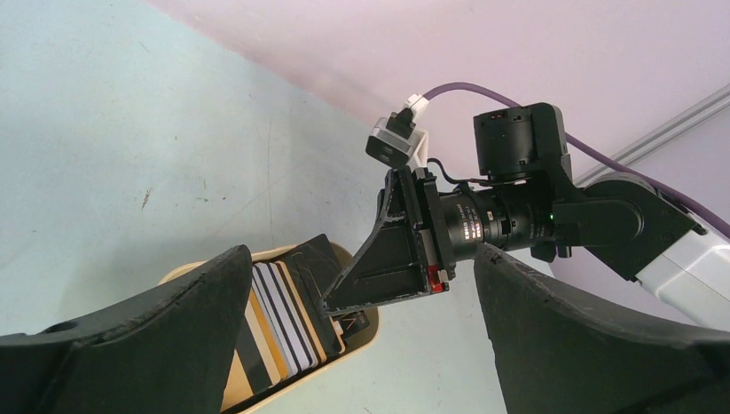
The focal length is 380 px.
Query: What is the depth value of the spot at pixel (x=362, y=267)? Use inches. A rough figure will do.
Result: 11 inches
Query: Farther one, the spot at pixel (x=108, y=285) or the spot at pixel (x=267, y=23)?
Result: the spot at pixel (x=267, y=23)
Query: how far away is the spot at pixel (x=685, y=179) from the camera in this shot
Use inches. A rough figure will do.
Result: 29 inches
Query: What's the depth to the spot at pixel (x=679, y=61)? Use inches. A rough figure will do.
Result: 25 inches
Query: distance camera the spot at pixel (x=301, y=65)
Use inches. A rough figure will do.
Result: 21 inches
